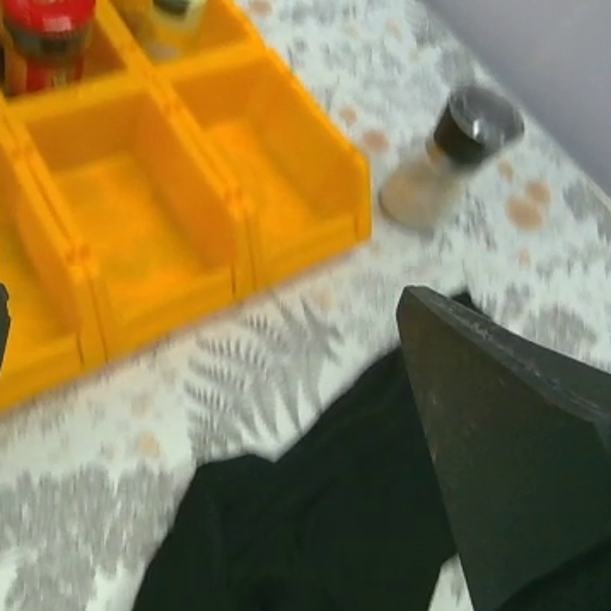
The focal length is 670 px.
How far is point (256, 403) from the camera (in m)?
0.48
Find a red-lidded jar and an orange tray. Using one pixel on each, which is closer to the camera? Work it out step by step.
Red-lidded jar: pixel (48, 5), depth ≈ 45.4 cm
Orange tray: pixel (132, 198), depth ≈ 54.7 cm
Comparison: 45.4 < 54.7
Closer: red-lidded jar
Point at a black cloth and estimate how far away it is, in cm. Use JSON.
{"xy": [330, 531], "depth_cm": 42.5}
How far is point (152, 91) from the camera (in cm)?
51.5
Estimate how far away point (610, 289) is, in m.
0.62
